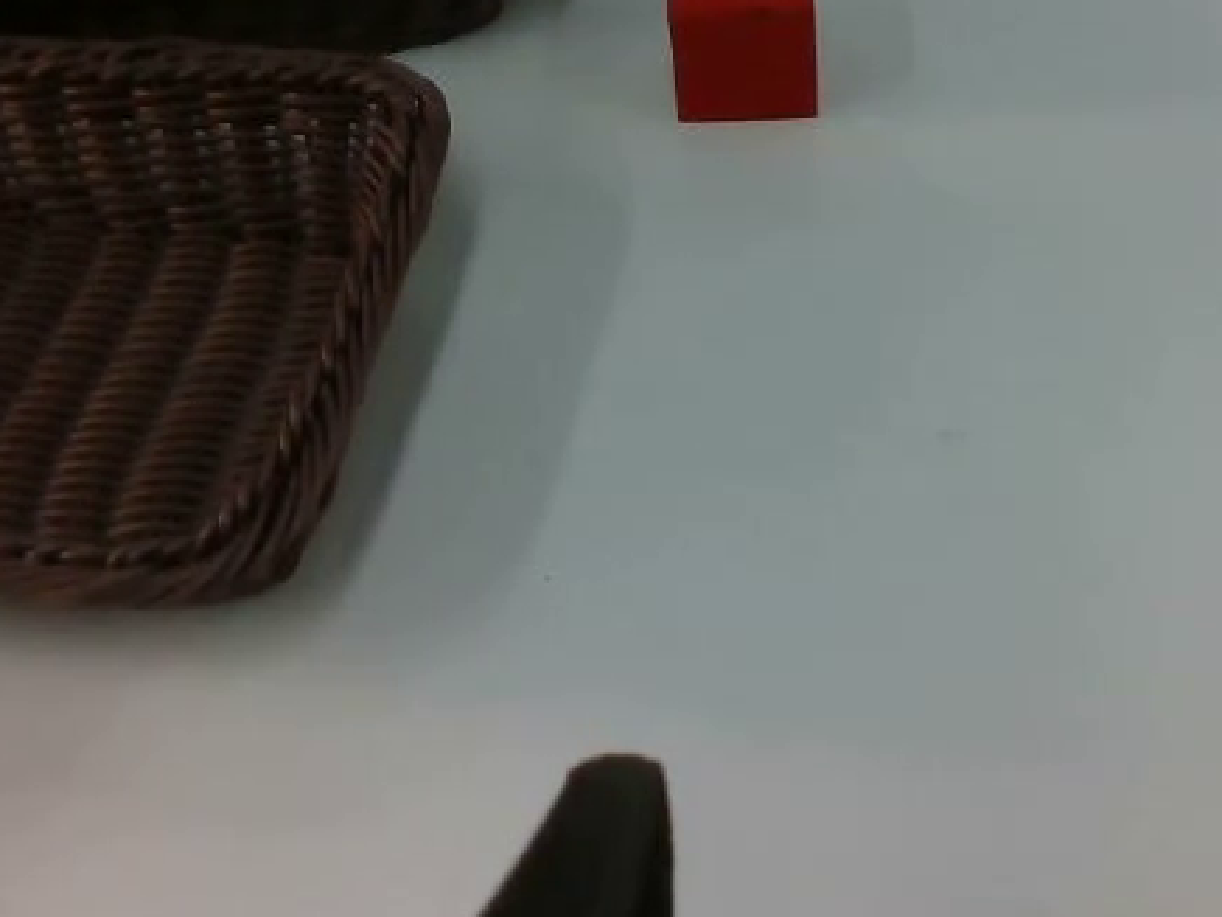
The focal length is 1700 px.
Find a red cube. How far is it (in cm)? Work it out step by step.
Location: (741, 21)
Edges: (668, 21), (813, 15)
Apparent size = √((813 − 668)² + (21 − 15)²) = 145 px
Physical size ≈ 4.8 cm
Depth = focal length × physical size ÷ apparent size = 1700 × 4.8 ÷ 145 = 56.3 cm
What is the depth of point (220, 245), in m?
0.55
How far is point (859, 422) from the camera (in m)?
0.50
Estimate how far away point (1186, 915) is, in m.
0.40
